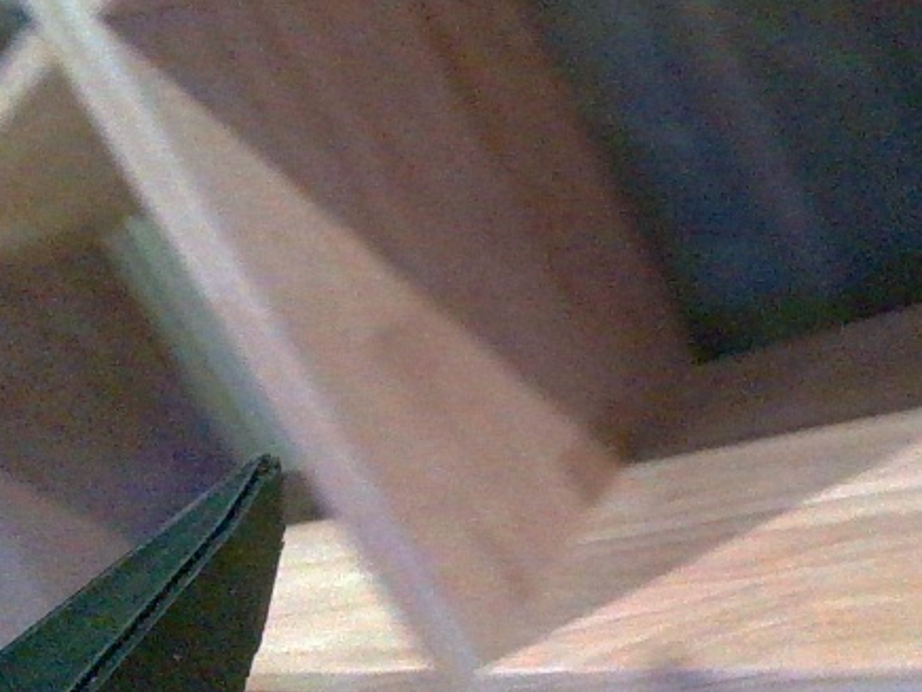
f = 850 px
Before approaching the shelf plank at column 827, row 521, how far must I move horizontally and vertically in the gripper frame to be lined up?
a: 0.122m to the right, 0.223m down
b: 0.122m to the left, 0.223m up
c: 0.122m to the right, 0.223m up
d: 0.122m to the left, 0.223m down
a
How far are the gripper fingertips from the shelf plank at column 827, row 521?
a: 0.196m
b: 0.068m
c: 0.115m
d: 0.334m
d
